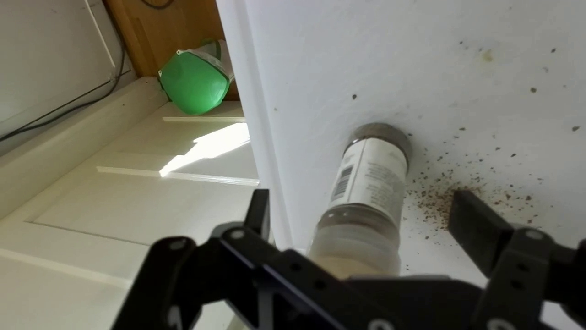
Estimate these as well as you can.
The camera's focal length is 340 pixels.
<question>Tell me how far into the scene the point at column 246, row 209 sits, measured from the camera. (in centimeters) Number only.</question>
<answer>86.6</answer>
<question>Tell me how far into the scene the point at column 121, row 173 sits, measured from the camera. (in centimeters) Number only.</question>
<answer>114.5</answer>
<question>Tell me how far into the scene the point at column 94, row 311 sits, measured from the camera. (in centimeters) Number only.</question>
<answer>70.0</answer>
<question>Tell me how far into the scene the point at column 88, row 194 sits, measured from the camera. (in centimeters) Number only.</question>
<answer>107.3</answer>
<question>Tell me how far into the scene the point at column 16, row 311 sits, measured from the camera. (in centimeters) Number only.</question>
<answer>73.8</answer>
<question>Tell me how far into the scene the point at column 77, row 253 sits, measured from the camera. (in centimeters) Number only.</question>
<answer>84.4</answer>
